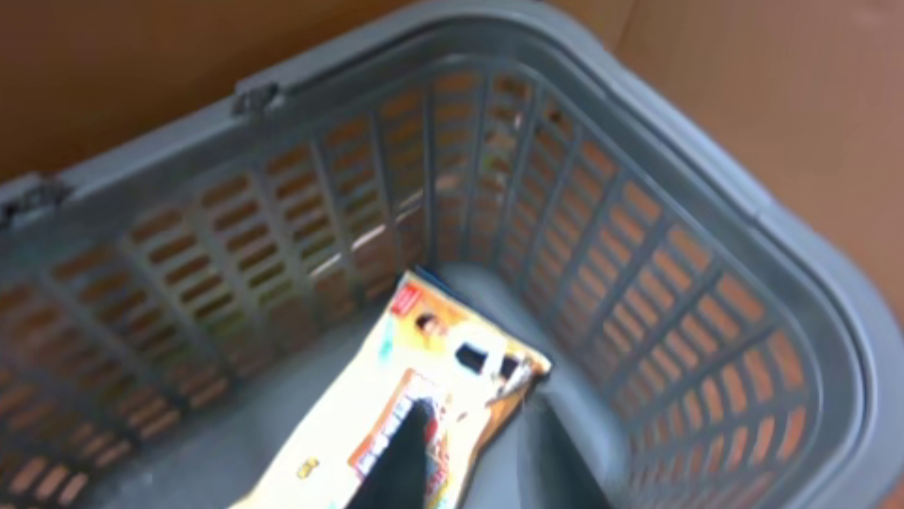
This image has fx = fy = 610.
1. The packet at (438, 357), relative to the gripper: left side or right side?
left
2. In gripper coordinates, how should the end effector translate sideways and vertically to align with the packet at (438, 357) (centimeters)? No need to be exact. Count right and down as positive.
(-3, 23)
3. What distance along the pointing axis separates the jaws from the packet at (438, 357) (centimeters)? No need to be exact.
30
